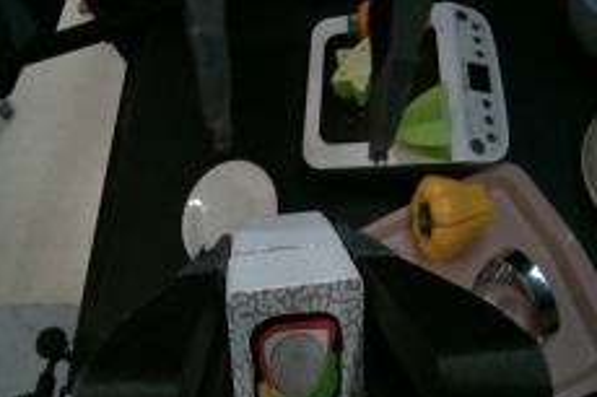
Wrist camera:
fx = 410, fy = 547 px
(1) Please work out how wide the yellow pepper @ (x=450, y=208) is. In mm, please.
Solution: Best guess: 62 millimetres.
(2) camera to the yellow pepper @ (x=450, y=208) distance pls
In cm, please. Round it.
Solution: Estimated at 32 centimetres.
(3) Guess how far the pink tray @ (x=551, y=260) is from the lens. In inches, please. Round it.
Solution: 13 inches or so.
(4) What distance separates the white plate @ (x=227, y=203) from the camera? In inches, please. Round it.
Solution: Approximately 17 inches.
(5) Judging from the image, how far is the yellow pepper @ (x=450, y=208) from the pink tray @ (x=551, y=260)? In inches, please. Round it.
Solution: Looks like 4 inches.
